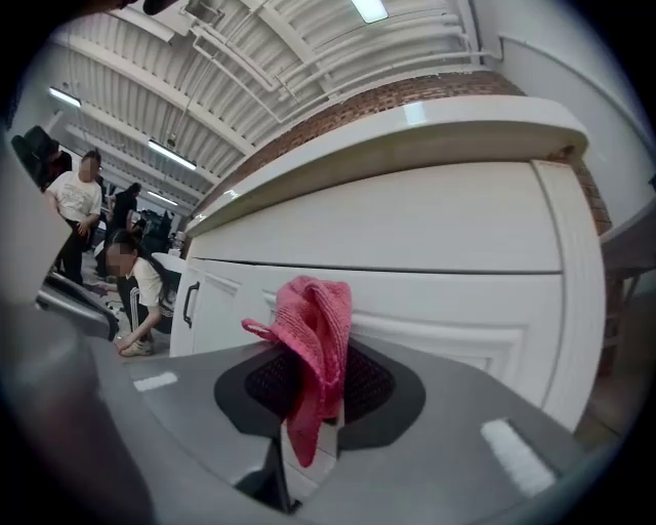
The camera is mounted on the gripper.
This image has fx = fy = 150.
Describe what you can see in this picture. A grey gripper holds a crumpled pinkish-red cloth in front of a white cabinet with a pale countertop. On the left, several people are in the background, one of them crouching near the floor. Above are a corrugated ceiling with pipes and strip lights, and part of a brick wall.
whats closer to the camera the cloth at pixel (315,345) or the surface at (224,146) The cloth at pixel (315,345)
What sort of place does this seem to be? It is a large indoor room with an exposed ceiling, overhead pipes and strip lights.
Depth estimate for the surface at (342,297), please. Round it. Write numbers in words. Eleven centimetres
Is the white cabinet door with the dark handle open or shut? The cabinet door looks shut.
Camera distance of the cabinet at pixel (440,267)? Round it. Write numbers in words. Nine centimetres
